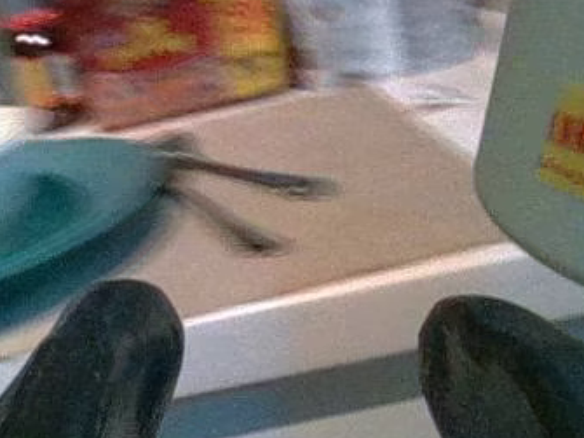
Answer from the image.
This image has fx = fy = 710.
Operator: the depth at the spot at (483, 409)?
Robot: 8.6 centimetres
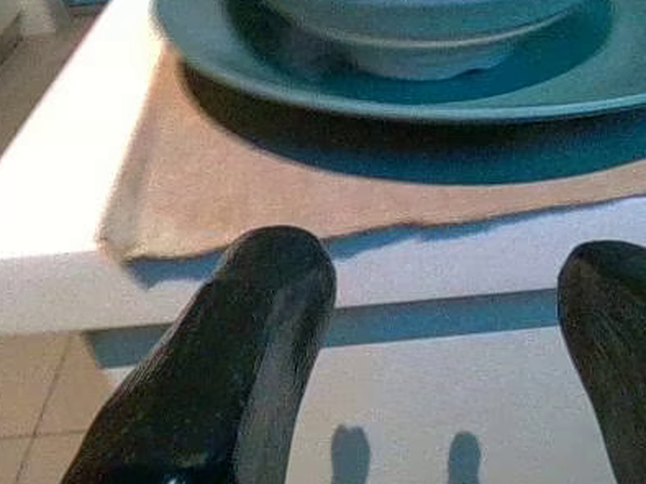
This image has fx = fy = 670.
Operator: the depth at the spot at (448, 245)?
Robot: 18.5 centimetres
